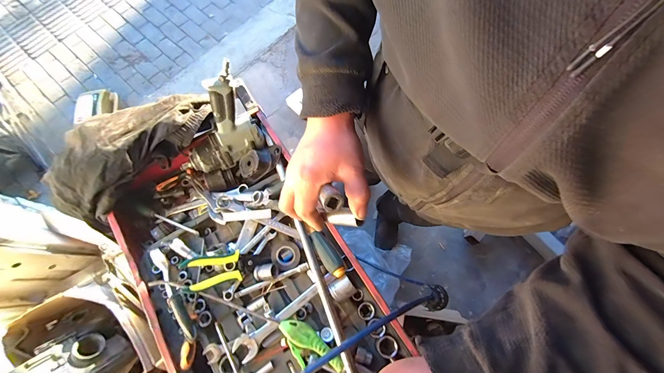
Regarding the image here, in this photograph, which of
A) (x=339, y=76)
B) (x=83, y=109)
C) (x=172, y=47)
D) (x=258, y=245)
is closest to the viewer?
(x=339, y=76)

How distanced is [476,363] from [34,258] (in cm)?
145.1

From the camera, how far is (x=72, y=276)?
1.219 meters

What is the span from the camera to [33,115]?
159.0cm

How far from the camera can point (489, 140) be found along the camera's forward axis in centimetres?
18.5

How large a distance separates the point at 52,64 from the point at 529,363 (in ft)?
8.283

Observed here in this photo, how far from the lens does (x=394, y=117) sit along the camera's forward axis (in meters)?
0.351

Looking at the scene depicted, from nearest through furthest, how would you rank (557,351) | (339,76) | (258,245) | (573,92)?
(573,92), (557,351), (339,76), (258,245)

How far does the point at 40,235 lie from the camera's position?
109.2cm

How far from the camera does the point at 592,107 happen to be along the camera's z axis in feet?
0.479

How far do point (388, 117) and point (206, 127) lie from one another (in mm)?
404

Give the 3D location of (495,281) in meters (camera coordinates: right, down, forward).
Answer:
(0.724, 0.422, 1.240)

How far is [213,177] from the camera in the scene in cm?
62.7

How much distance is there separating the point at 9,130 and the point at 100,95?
45.5cm

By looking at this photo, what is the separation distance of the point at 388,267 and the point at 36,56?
2423 millimetres

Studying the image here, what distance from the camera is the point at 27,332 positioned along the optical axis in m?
1.006

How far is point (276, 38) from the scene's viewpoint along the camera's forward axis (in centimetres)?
174.3

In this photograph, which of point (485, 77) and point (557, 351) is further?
point (557, 351)

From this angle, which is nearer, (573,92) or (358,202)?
(573,92)

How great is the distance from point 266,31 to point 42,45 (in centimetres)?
141.0

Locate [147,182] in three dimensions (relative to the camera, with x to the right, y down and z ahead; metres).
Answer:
(-0.425, -0.009, 0.645)

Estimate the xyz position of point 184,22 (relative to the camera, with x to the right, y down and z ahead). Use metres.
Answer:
(-1.001, -1.108, 1.893)

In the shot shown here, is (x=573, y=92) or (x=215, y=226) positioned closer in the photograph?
(x=573, y=92)
